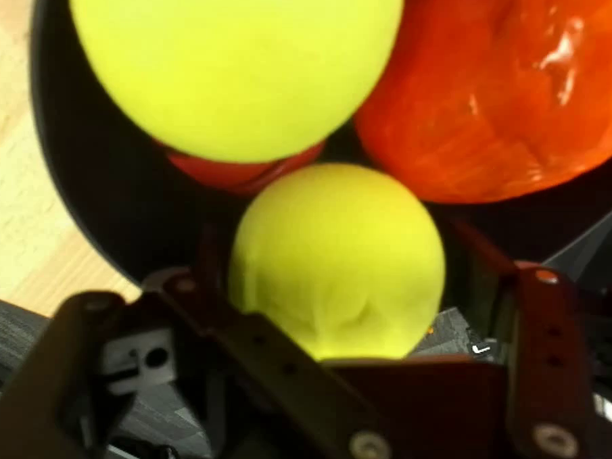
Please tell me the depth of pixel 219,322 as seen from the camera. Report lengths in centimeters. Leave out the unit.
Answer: 10
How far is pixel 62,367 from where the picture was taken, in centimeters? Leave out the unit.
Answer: 9
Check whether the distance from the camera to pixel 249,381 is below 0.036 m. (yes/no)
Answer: No
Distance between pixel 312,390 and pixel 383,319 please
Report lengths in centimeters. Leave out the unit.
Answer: 5
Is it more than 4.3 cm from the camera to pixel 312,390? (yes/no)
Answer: Yes
